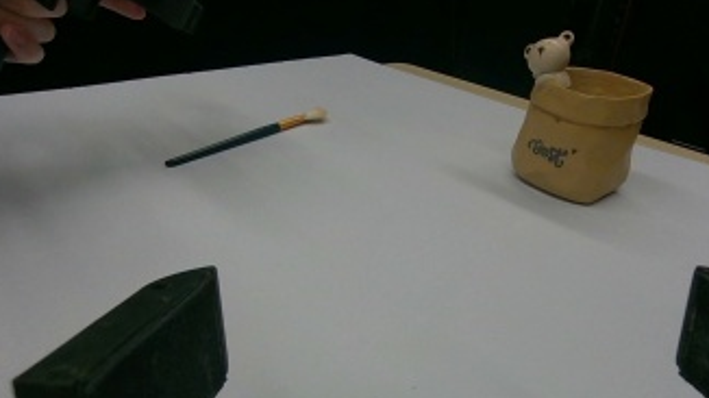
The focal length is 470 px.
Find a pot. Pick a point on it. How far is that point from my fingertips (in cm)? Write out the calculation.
Where the fingertips would meet: pixel (447, 281), depth: about 11.2 cm
Pot: pixel (581, 129), depth: about 30.9 cm
Ahead = object depth - fingertip depth = 30.9 - 11.2 = 19.7 cm
Right of the fingertips: about 10.3 cm
Down from the fingertips: about -8.8 cm
Distance = sqrt(ahead^2 + right^2 + down^2) = sqrt(19.7^2 + 10.3^2 + (-8.8)^2) = 23.9 cm
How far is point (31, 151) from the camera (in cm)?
37.1
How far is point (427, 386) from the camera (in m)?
0.196
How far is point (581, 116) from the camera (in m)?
0.305
